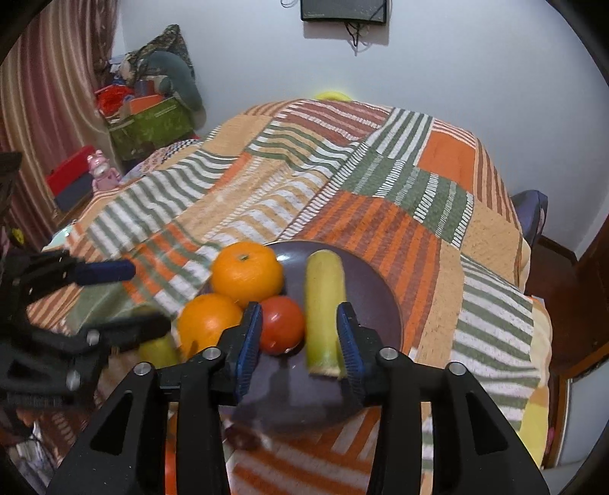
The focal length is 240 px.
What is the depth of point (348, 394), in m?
0.151
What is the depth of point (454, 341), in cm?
17.5
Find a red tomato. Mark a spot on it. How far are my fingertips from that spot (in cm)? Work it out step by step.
Where the fingertips would meet: at (300, 317), depth ≈ 12.9 cm
Red tomato: at (284, 324), depth ≈ 16.6 cm
Forward = object depth - fingertip depth = 16.6 - 12.9 = 3.7 cm
Right of the fingertips ≈ -1.1 cm
Down from the fingertips ≈ 1.6 cm
Straight-line distance = √(forward² + right² + down²) = √(3.7² + (-1.1)² + 1.6²) = 4.2 cm
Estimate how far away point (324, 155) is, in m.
0.386
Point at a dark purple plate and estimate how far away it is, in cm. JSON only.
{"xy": [373, 289], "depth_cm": 20.7}
